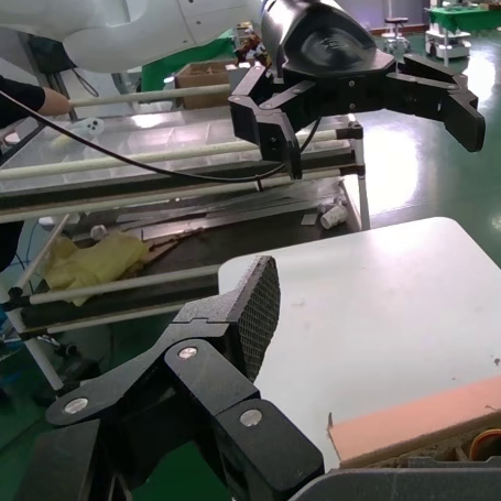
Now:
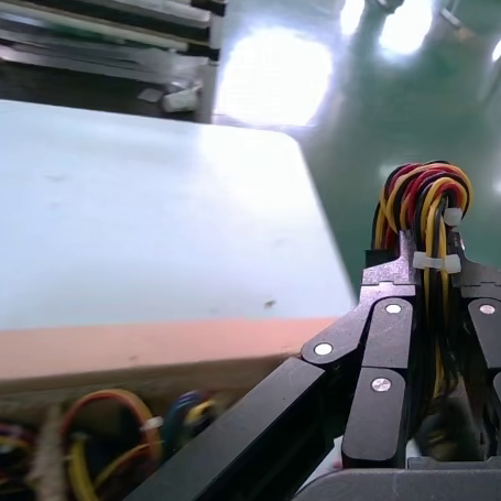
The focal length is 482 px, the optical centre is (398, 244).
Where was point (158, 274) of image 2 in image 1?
[399, 359]
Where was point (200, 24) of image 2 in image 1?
[345, 150]
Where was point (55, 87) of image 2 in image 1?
[240, 237]
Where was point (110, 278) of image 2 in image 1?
[368, 370]
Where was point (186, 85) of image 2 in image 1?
[332, 202]
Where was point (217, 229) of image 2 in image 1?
[426, 311]
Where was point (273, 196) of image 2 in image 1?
[455, 271]
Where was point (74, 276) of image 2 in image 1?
[343, 376]
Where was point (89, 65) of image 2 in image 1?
[256, 211]
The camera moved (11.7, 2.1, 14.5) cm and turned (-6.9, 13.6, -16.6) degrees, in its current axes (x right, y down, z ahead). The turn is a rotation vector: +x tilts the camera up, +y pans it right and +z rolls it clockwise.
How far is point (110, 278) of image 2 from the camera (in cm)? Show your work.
Same point in image 1: (368, 370)
Lens distortion: small
Without the rotation = (368, 370) rotated by (6.9, -13.6, 16.6) degrees = (225, 284)
Shift in x = 225 - 110 = 115 px
Pixels from centre = 225 - 398 = -173 px
Depth = (focal length · move right - pixels from centre · move ahead) / shift = (482 · 11.7 - (-173) · 14.5) / 115 = (5639.4 - (-2508.5)) / 115 = 8147.9 / 115 = 70.9 cm
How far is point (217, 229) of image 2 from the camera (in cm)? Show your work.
Same point in image 1: (426, 311)
Lens distortion: small
Without the rotation = (426, 311) rotated by (6.9, -13.6, 16.6) degrees = (300, 242)
Shift in x = 300 - 217 = 83 px
Pixels from centre = 300 - 398 = -98 px
Depth = (focal length · move right - pixels from centre · move ahead) / shift = (482 · 11.7 - (-98) · 14.5) / 83 = (5639.4 - (-1421)) / 83 = 7060.4 / 83 = 85.1 cm
